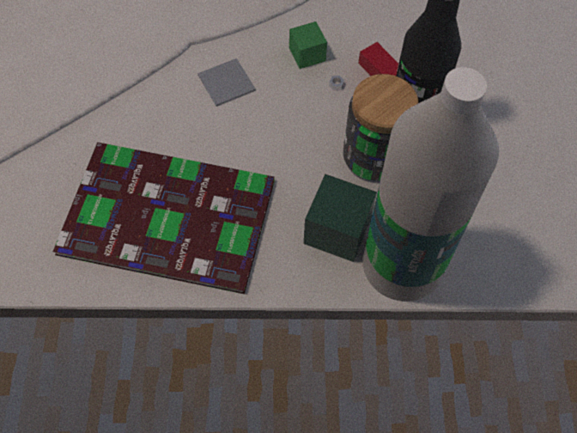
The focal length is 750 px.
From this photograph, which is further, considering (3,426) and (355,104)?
(3,426)

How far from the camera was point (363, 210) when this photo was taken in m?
0.768

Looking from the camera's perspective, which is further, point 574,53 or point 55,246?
point 574,53

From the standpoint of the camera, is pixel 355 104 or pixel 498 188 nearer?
pixel 355 104

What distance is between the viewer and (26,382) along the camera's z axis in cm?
145.8

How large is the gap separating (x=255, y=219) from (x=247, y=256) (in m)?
0.045

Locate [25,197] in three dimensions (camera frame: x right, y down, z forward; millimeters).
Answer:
(-291, -21, 838)

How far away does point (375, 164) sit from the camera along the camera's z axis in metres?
0.815

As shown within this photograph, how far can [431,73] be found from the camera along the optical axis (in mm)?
767

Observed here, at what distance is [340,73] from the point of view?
924mm

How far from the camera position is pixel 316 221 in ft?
2.498

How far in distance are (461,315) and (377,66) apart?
31.6 centimetres

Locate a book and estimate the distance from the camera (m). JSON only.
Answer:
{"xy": [167, 217], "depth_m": 0.817}

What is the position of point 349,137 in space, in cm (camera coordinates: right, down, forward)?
(6.7, -8.5, 80.8)

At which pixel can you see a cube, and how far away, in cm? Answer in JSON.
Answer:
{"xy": [307, 45], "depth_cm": 89.8}

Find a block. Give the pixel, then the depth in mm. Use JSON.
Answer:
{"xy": [338, 217], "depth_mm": 763}

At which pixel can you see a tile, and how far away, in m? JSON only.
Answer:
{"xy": [226, 82], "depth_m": 0.910}

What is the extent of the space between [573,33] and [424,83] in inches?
11.94

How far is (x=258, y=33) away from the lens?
952 mm

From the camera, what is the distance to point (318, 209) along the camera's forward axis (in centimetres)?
76.8

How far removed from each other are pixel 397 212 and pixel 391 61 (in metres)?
0.326
